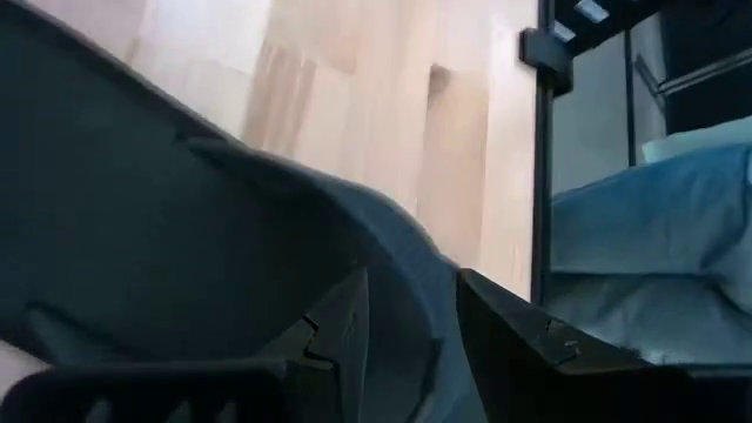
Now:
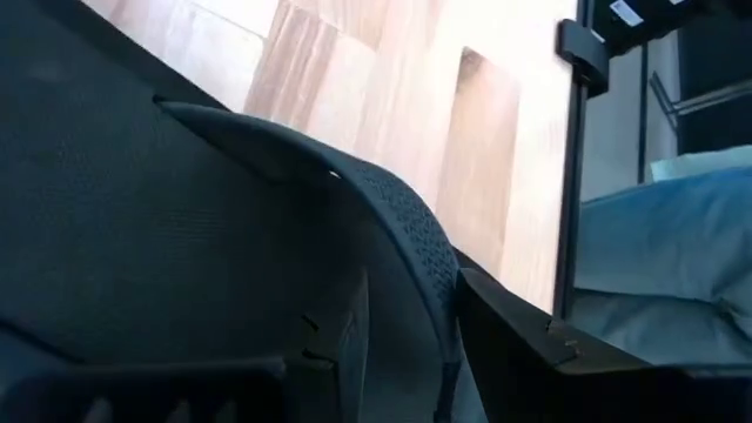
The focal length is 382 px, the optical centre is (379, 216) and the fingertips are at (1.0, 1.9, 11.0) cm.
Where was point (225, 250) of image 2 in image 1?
[231, 261]
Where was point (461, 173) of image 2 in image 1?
[437, 177]
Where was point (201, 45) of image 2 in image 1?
[198, 83]
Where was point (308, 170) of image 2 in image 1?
[298, 186]
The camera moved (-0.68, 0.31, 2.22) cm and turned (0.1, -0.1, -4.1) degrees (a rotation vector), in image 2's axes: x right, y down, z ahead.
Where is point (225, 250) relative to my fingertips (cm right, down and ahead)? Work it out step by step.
In image 1: (231, 261)
Lens distortion: small
With the camera's turn undone = (231, 261) rotated by (-0.1, 0.1, 4.1) degrees = (229, 251)
Shift in x = 229 - 225 = 4 px, too small to triangulate
Depth by eye: about 13.0 cm
Right of the camera = (x - centre x) * depth / focal length = (225 - 379) * 13.0 / 382 = -5.2 cm
Down from the camera = (y - centre y) * depth / focal length = (250 - 216) * 13.0 / 382 = 1.2 cm
From the fingertips = (right, down, depth) - fingertips = (-5.2, 1.2, 13.0) - (1.0, 1.9, 11.0) = (-6.2, -0.7, 2.0) cm
Would closing now pinch that exact spot? no
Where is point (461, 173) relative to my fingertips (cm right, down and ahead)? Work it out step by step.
In image 1: (437, 177)
Lens distortion: small
With the camera's turn undone = (437, 177) rotated by (-0.1, 0.1, 4.1) degrees = (440, 182)
Shift in x = 440 - 461 = -21 px
Pixels from centre = 440 - 379 = 61 px
Depth = (focal length * move right - pixels from centre * move ahead) / shift = (382 * (-0.68) - 61 * 2.22) / (-21) = (-259.76 - 135.42) / (-21) = -395.18 / (-21) = 18.8 cm
Right of the camera = (x - centre x) * depth / focal length = (461 - 379) * 18.8 / 382 = 4.0 cm
Down from the camera = (y - centre y) * depth / focal length = (173 - 216) * 18.8 / 382 = -2.1 cm
From the fingertips = (right, down, depth) - fingertips = (4.0, -2.1, 18.8) - (1.0, 1.9, 11.0) = (3.0, -4.0, 7.8) cm
Would closing now pinch that exact spot? no
